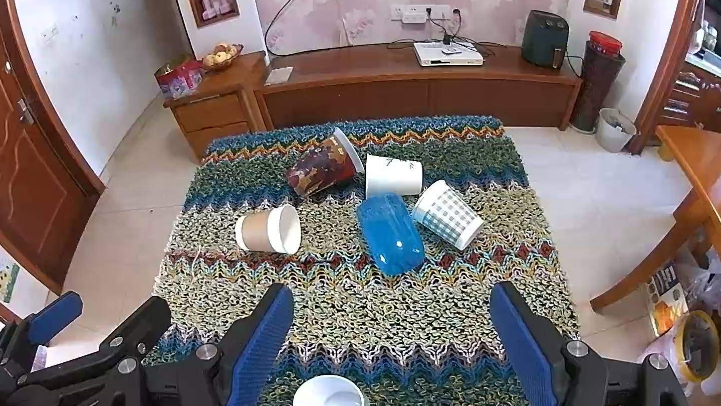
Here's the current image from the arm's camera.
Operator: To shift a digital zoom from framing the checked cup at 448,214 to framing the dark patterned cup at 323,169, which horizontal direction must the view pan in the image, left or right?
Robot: left
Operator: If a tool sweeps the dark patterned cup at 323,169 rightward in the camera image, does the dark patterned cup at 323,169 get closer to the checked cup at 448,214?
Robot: yes
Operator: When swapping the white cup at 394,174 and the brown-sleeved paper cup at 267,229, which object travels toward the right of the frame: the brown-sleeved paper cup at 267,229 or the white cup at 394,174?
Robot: the brown-sleeved paper cup
